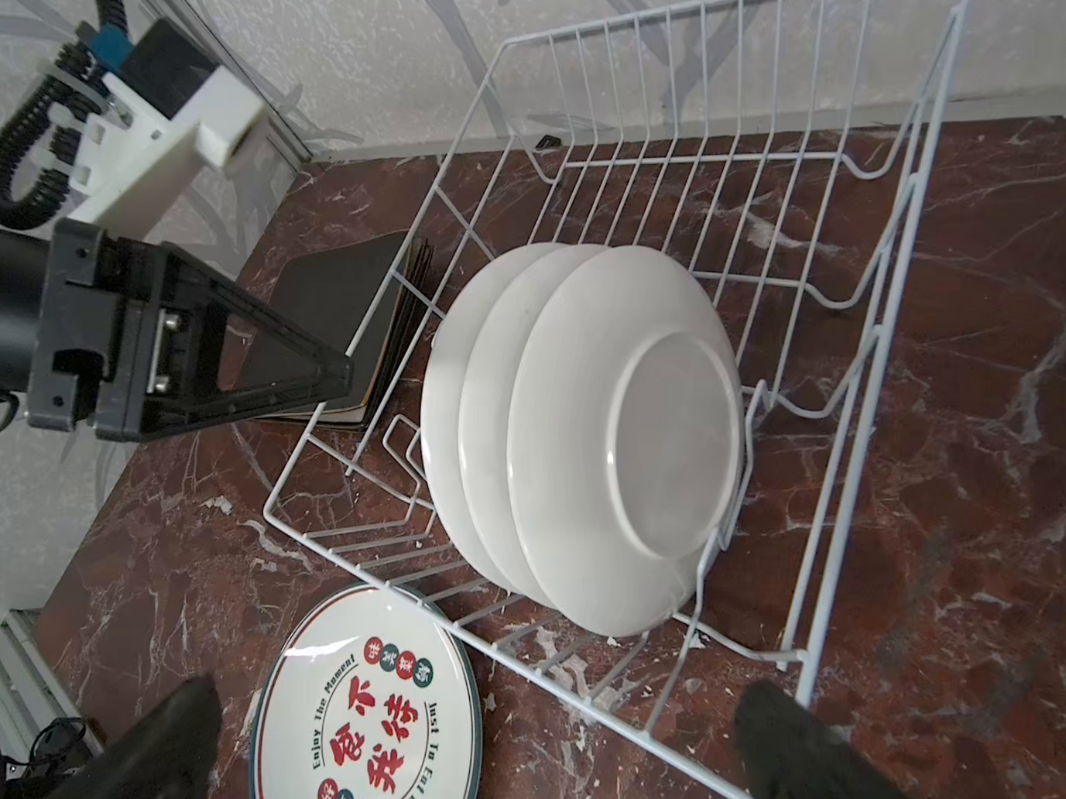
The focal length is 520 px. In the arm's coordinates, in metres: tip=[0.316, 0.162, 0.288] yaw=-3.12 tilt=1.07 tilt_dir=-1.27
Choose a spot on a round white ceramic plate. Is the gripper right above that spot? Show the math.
Round white ceramic plate: pixel (368, 742)
Spot straight below the gripper: (679, 720)
Offset right in the image: about -0.218 m
Offset up in the image: about -0.009 m
Image right, in the arm's axes = (cos(yaw), sin(yaw)) = (cos(-3.12), sin(-3.12)) = (-1.000, -0.022)
Image up, in the arm's axes = (-sin(yaw), cos(yaw)) = (0.022, -1.000)
Move = offset right * image right + offset up * image up = -0.218 * (-1.000, -0.022) + (-0.009) * (0.022, -1.000) = (0.218, 0.014) m
Target = tip + move = (0.316, 0.162) + (0.218, 0.014) = (0.534, 0.176) m
Length of the move = sqrt(0.218^2 + 0.014^2) = 0.218 m
Lined up (within 0.02 m)? 0.218 >= 0.02, so no
